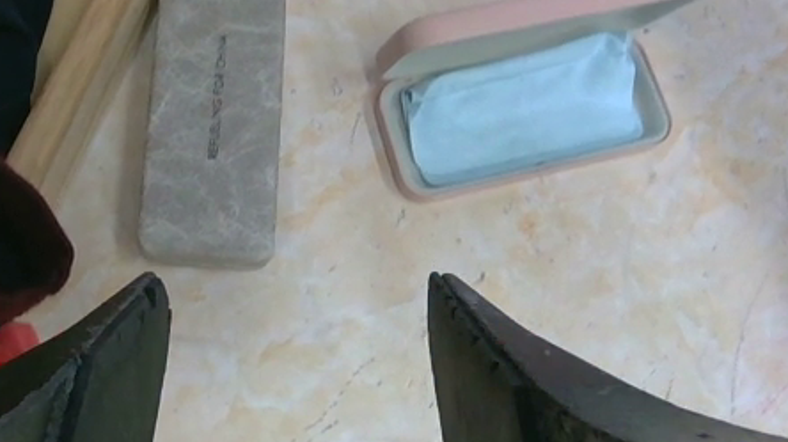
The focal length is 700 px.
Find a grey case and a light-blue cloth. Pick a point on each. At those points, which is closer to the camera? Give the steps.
Grey case: at (208, 206), depth ≈ 33.3 cm
Light-blue cloth: at (485, 121), depth ≈ 38.7 cm
Compare the depths: 33.3 < 38.7
Closer to the camera: grey case
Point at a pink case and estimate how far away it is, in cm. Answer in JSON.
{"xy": [430, 47], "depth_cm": 31.4}
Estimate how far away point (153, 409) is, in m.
0.13
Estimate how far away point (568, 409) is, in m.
0.08
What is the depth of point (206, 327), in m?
0.35
